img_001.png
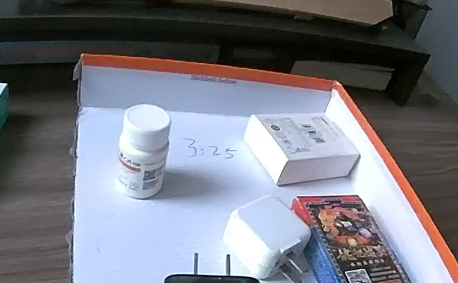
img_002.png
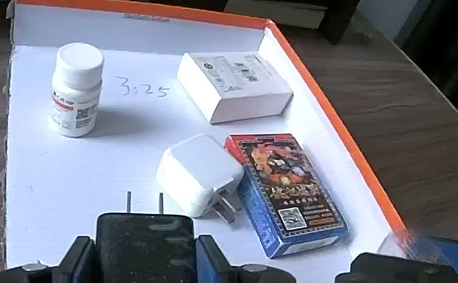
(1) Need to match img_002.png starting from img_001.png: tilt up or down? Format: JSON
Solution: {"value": "down"}
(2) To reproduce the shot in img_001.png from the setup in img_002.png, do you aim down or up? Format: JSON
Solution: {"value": "up"}
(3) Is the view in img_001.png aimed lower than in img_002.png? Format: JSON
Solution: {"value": "no"}
